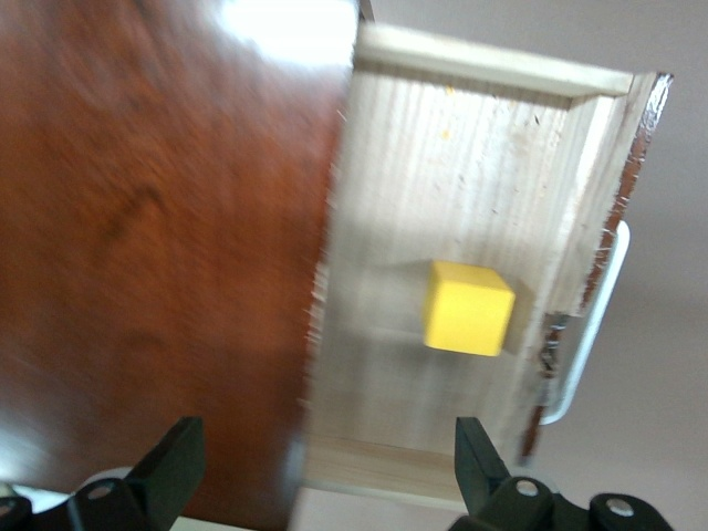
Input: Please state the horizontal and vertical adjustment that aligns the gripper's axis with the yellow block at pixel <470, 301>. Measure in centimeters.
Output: Aligning the claw with the yellow block at pixel <470, 301> in the tool frame takes 8.4 cm to the right and 3.2 cm up.
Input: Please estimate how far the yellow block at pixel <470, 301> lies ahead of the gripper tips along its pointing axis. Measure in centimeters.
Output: The yellow block at pixel <470, 301> is 11.9 cm ahead.
